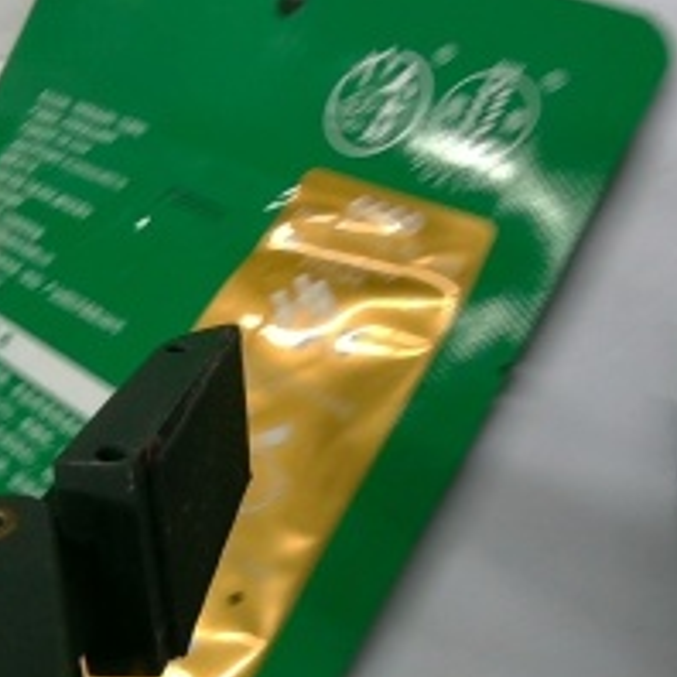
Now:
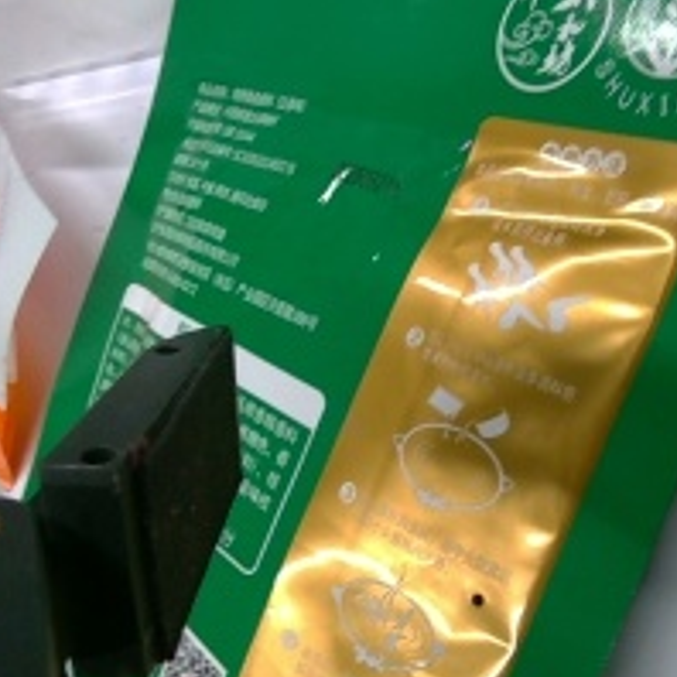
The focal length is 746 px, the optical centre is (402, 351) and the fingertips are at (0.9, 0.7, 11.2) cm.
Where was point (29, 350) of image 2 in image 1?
out of view
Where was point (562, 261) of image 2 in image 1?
[358, 299]
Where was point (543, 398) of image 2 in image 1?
[321, 414]
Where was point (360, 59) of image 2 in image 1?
[205, 99]
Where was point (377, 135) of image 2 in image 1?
[210, 166]
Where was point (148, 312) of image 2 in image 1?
out of view
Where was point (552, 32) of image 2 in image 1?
[375, 108]
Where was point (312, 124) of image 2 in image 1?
[149, 148]
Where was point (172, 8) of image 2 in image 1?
[25, 19]
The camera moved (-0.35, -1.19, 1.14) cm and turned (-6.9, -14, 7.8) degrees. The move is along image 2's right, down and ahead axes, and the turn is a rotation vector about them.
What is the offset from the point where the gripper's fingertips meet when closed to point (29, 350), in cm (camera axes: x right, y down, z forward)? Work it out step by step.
In image 1: out of view, so can't triangulate
Depth by eye ≈ 22.8 cm
Right of the camera = (x - centre x) × depth / focal length = (29 - 402) × 22.8 / 746 = -11.4 cm
Down from the camera = (y - centre y) × depth / focal length = (350 - 351) × 22.8 / 746 = 0.0 cm
From the fingertips = (right, down, depth) - fingertips = (-11.4, 0.0, 22.8) - (0.9, 0.7, 11.2) = (-12.3, -0.7, 11.6) cm
Is that point where the fingertips would close? no
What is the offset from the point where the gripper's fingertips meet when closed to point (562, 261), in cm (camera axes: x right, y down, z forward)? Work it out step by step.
In image 1: (358, 299)
Lens distortion: small
With the camera's turn undone = (358, 299) rotated by (6.9, 14, -7.8) degrees = (529, 200)
Disparity in y = 200 - 261 = -61 px
Pixels from centre = 200 - 351 = -151 px
Depth = (focal length × move down - pixels from centre × move ahead) / disparity = (746 × (-1.19) - (-151) × 1.14) / (-61) = (-887.74 - (-172.14)) / (-61) = -715.6 / (-61) = 11.7 cm
Right of the camera = (x - centre x) × depth / focal length = (562 - 402) × 11.7 / 746 = 2.5 cm
Down from the camera = (y - centre y) × depth / focal length = (261 - 351) × 11.7 / 746 = -1.4 cm
From the fingertips = (right, down, depth) - fingertips = (2.5, -1.4, 11.7) - (0.9, 0.7, 11.2) = (1.6, -2.1, 0.5) cm
Is that point where the fingertips would close? no
